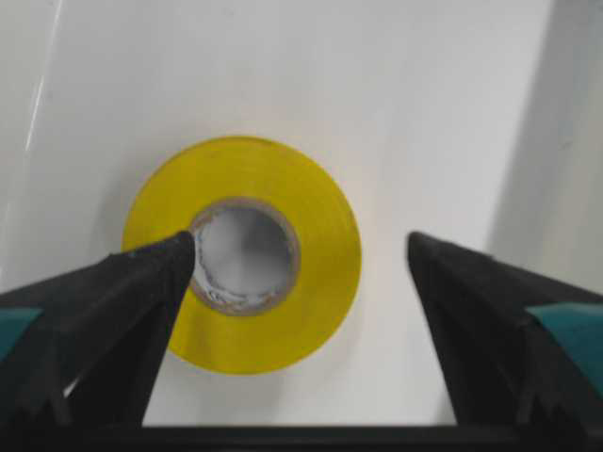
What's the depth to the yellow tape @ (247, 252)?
About 19.0 cm
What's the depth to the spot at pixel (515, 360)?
About 10.4 cm
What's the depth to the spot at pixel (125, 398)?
About 12.5 cm
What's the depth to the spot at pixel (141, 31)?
About 20.7 cm
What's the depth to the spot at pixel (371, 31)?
About 20.3 cm
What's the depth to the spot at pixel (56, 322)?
About 9.5 cm
